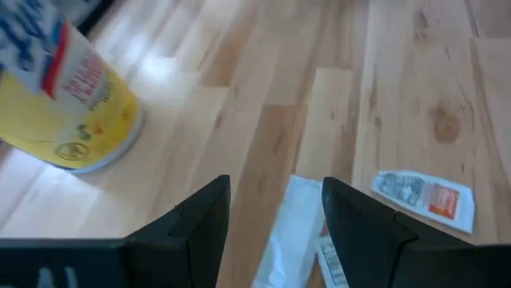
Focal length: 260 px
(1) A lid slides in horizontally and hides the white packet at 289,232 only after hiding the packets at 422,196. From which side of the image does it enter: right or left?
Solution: right
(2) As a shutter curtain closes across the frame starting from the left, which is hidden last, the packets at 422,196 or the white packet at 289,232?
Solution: the packets
